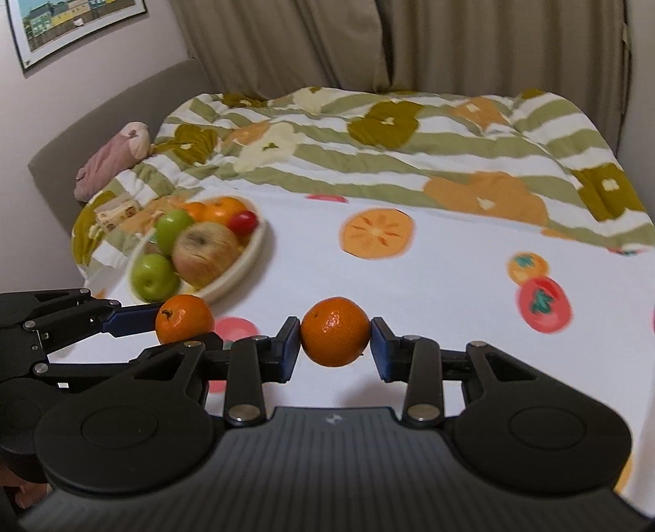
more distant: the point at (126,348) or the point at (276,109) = the point at (276,109)
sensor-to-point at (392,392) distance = 8.3in
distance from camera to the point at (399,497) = 1.4in
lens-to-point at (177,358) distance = 3.2in
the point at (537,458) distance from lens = 1.4in
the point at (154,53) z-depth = 46.7in
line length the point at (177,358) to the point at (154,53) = 71.4in
